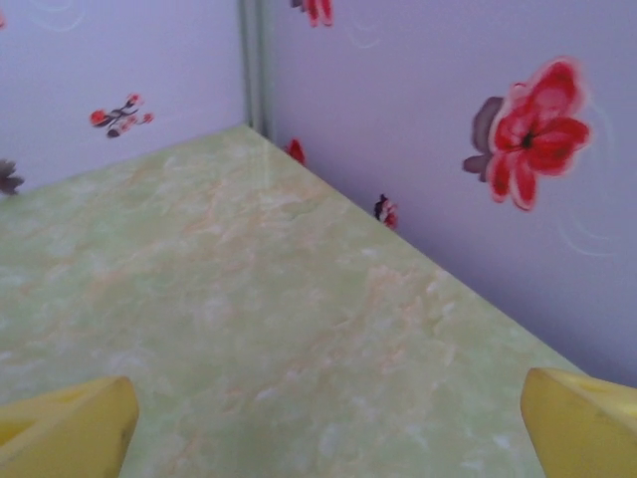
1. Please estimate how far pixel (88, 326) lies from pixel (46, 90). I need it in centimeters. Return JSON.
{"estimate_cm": 25.9}
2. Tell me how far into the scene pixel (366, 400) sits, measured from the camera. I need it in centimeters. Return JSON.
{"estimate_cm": 28.2}
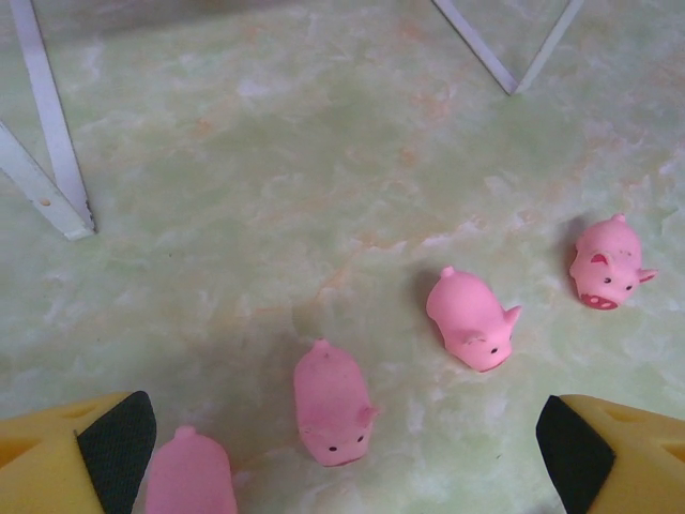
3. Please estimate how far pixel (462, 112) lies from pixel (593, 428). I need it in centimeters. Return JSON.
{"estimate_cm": 24.0}
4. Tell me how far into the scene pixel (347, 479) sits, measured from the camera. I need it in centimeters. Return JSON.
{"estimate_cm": 17.5}
